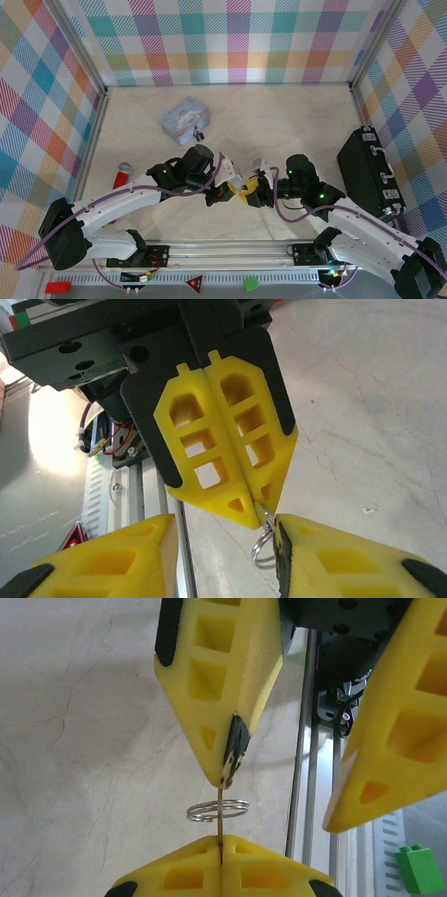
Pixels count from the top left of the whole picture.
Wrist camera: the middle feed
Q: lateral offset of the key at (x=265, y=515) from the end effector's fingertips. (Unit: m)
0.014 metres to the right.
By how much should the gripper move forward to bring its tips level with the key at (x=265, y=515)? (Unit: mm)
About 14 millimetres.
